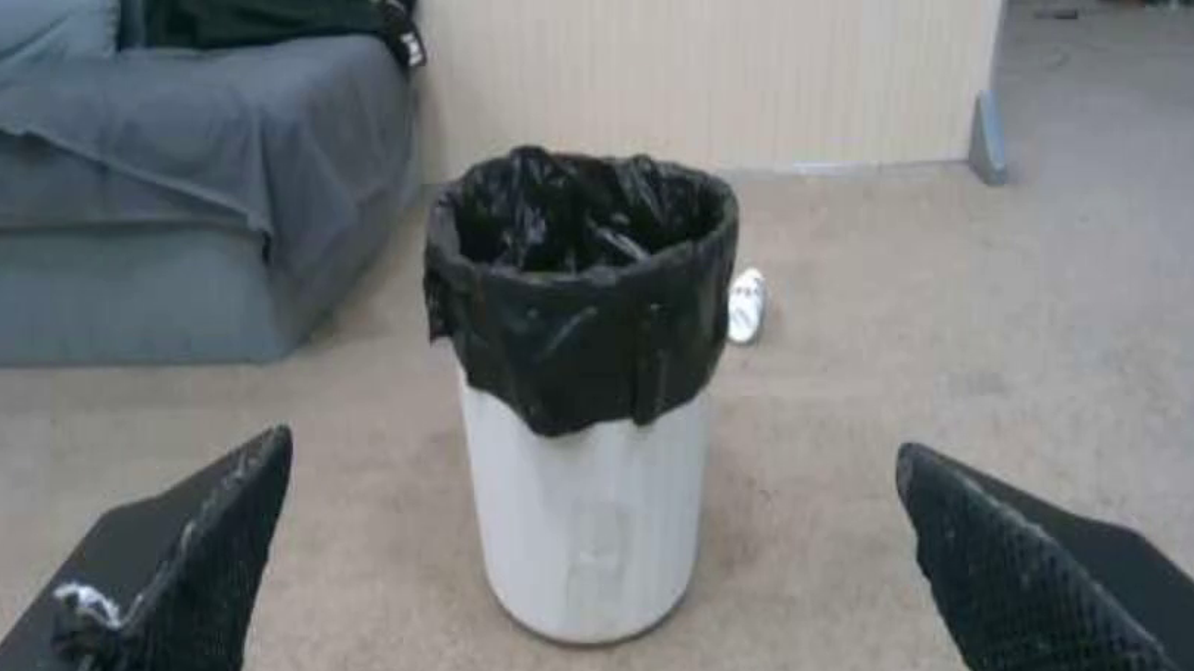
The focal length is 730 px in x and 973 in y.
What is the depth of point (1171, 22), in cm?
252.7
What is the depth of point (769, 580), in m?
0.645
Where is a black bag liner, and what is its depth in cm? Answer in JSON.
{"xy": [570, 330], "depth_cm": 47.1}
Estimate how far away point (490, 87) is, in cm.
162.0
